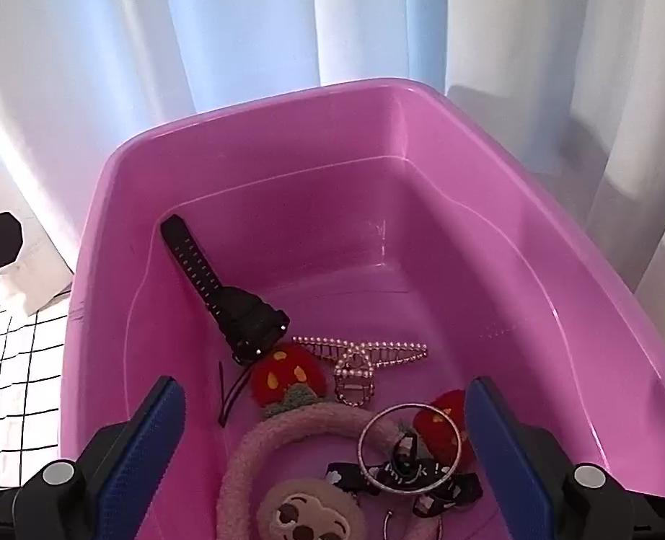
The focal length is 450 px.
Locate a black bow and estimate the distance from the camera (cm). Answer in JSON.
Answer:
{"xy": [410, 457], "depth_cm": 26.7}

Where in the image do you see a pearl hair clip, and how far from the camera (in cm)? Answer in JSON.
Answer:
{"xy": [366, 353], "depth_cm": 34.2}

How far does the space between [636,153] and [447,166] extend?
0.437 feet

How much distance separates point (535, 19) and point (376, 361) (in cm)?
30.4

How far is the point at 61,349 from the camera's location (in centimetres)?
40.8

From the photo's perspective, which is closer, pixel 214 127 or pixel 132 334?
pixel 132 334

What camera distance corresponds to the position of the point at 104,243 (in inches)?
9.44

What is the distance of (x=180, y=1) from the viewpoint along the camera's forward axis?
296 millimetres

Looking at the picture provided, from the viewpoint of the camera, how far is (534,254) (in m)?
0.223

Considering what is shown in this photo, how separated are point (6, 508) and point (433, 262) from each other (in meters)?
0.337

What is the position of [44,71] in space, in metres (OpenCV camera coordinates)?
(-0.220, -0.154, 0.265)

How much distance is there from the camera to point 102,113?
325 mm

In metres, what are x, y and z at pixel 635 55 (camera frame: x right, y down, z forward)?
(0.228, -0.162, 0.250)

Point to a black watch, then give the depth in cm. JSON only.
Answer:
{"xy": [229, 303], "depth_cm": 34.7}

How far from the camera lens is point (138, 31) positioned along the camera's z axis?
0.874 ft

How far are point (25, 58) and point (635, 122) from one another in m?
0.424

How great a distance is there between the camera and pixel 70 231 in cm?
35.5

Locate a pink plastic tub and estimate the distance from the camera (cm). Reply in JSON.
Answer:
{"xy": [575, 248], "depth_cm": 19.2}

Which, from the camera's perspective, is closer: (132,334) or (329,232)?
(132,334)

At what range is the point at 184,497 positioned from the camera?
0.756 feet

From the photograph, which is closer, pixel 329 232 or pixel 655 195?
pixel 655 195
